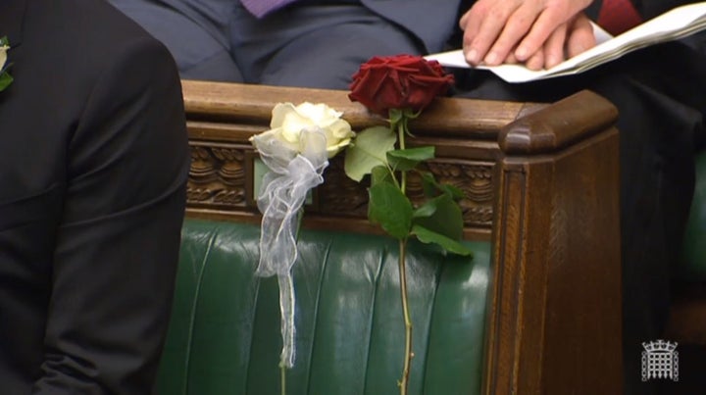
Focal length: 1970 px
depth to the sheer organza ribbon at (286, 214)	6 ft
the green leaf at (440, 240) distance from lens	5 ft
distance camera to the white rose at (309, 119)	6 ft
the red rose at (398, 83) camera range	5 ft
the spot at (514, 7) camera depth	6 ft
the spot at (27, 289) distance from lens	5 ft
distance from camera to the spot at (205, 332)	6 ft
